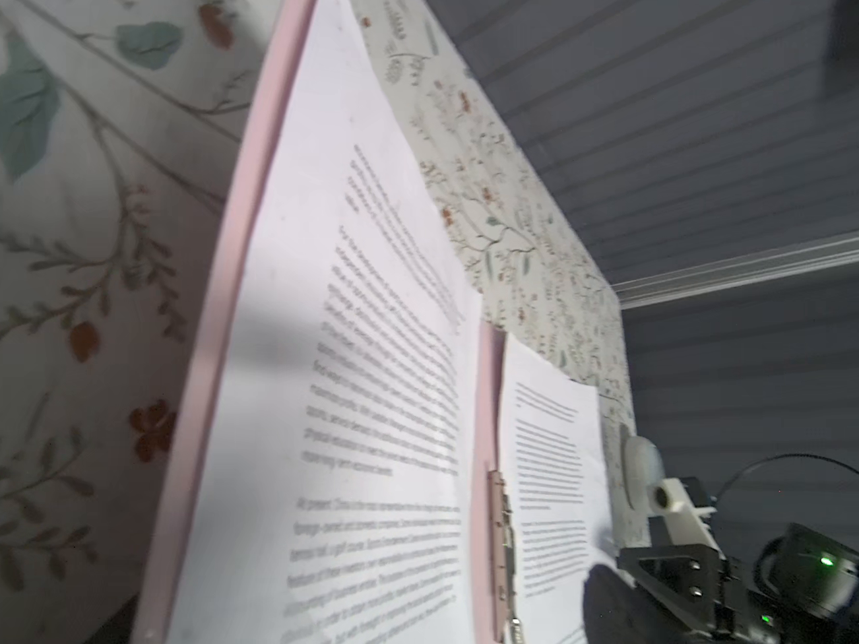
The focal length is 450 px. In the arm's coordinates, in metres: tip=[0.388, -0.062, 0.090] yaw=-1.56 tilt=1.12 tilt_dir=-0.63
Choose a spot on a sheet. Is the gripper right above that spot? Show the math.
Sheet: at (547, 421)
Going straight down, the gripper lands at: (193, 569)
Offset right in the picture ≈ 0.335 m
Offset up in the picture ≈ 0.086 m
Picture right, in the arm's axes = (cos(yaw), sin(yaw)) = (cos(-1.56), sin(-1.56)) = (0.011, -1.000)
Picture up, in the arm's axes = (-sin(yaw), cos(yaw)) = (1.000, 0.011)
Move = offset right × picture right + offset up × picture up = 0.335 × (0.011, -1.000) + 0.086 × (1.000, 0.011) = (0.090, -0.334) m
New position = tip + move = (0.388, -0.062) + (0.090, -0.334) = (0.478, -0.396) m
Length of the move = √(0.090² + (-0.334)²) = 0.346 m
Lined up (within 0.02 m)? 0.346 ≥ 0.02, so no
